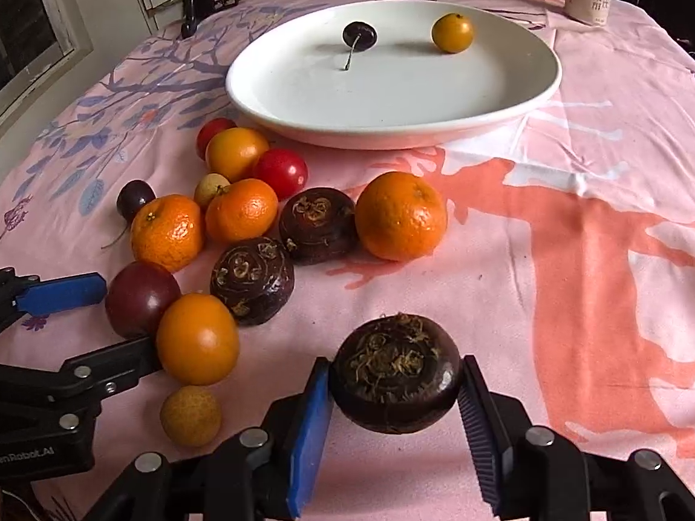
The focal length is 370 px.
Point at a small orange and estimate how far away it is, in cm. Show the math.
Position in the image: (401, 215)
Opposite edges: (355, 216), (447, 216)
Size in the image = 447 − 355 = 92 px
True size ≈ 4.0 cm
Distance = focal length × true size ÷ size in the image = 370 × 4.0 ÷ 92 = 16.1 cm
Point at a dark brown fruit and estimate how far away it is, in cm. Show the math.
Position in the image: (395, 373)
Opposite edges: (329, 373), (461, 373)
Size in the image = 461 − 329 = 132 px
True size ≈ 3.9 cm
Distance = focal length × true size ÷ size in the image = 370 × 3.9 ÷ 132 = 10.9 cm
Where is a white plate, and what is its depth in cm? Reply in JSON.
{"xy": [404, 94], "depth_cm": 24.7}
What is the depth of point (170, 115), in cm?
27.0
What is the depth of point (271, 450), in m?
0.073
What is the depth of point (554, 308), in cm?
15.7
